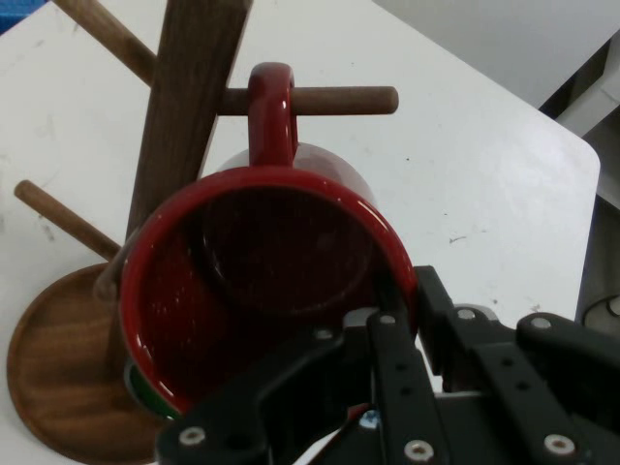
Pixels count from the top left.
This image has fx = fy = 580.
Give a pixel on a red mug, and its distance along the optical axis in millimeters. (x=261, y=281), 249 millimetres
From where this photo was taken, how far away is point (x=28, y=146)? around 481 millimetres
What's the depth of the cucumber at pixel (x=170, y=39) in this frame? no cucumber in this image
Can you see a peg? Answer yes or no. yes
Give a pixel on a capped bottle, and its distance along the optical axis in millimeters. capped bottle not found
